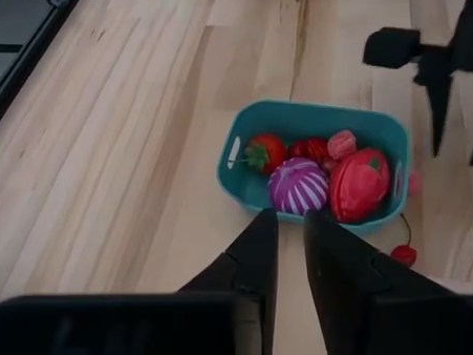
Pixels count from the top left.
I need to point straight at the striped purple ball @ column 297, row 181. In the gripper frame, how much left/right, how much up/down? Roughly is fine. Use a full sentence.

The sideways and vertical offset from the gripper's axis to the striped purple ball @ column 297, row 181 is 2 cm to the right and 6 cm down.

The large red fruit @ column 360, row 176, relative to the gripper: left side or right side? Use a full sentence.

To bring the tool in line with the large red fruit @ column 360, row 176, nudge it right.

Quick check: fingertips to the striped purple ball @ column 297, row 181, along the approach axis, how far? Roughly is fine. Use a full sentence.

Counting only the direction the gripper points, the striped purple ball @ column 297, row 181 is ahead of the jaw tips by 18 cm.

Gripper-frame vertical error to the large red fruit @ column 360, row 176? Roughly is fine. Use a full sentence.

In the tool frame, the vertical correction needed to align with the large red fruit @ column 360, row 176 is 5 cm down.

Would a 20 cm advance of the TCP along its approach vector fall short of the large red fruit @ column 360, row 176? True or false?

False

